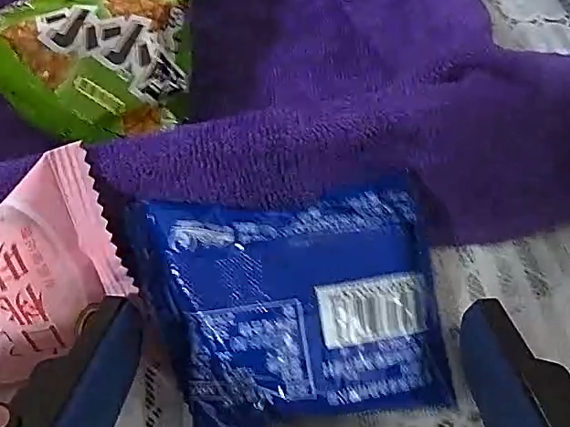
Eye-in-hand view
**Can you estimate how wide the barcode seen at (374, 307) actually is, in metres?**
0.013

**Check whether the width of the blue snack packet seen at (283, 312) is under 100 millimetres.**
Yes.

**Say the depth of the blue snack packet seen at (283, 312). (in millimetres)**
106

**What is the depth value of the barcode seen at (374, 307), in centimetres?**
10.8

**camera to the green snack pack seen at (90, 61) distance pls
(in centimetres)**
12.2

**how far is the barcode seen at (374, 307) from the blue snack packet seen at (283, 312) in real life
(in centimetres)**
1.8

